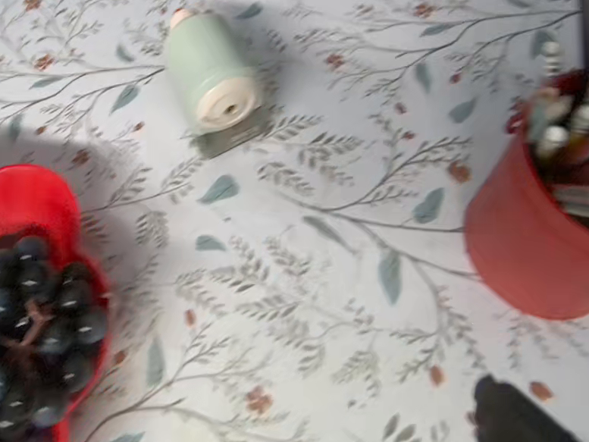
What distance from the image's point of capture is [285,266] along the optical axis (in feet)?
1.18

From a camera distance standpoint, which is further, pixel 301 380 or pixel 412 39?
pixel 412 39

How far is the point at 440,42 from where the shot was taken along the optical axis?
425 mm

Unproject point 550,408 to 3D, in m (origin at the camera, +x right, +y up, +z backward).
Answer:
(0.142, -0.095, -0.335)

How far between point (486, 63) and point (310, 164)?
16.5 centimetres

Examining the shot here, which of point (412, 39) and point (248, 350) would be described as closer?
point (248, 350)

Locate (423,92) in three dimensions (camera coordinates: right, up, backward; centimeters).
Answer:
(9.9, 9.7, -40.8)

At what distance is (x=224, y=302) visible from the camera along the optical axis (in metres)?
0.35

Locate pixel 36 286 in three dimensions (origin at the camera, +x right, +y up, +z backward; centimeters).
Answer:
(-14.1, -3.3, -27.2)

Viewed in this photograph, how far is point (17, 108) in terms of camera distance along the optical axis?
1.327 feet

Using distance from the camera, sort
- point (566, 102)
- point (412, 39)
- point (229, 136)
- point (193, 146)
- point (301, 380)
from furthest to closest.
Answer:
point (412, 39) → point (193, 146) → point (229, 136) → point (301, 380) → point (566, 102)

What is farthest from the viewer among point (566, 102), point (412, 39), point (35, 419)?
point (412, 39)

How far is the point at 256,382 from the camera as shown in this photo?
336 millimetres

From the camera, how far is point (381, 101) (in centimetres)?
40.6

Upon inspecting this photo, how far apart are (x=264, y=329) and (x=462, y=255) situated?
0.457ft

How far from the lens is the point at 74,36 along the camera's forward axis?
43.0cm

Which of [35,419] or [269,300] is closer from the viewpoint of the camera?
[35,419]

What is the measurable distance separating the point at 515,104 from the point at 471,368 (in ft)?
0.61

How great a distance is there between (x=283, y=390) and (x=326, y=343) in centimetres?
3.7

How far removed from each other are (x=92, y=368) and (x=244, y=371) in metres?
0.10

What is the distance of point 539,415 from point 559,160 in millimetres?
177

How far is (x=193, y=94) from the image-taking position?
1.035 feet

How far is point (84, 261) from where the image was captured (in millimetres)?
307
